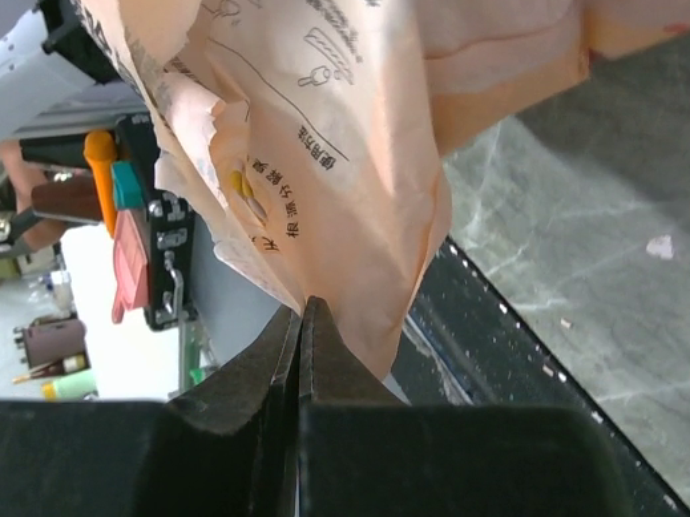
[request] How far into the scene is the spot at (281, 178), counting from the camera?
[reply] 15 cm
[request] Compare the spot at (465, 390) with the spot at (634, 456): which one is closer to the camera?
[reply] The spot at (634, 456)
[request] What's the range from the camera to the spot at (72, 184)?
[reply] 90 cm
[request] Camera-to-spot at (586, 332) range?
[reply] 22 cm
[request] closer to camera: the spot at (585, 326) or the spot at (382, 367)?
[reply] The spot at (382, 367)
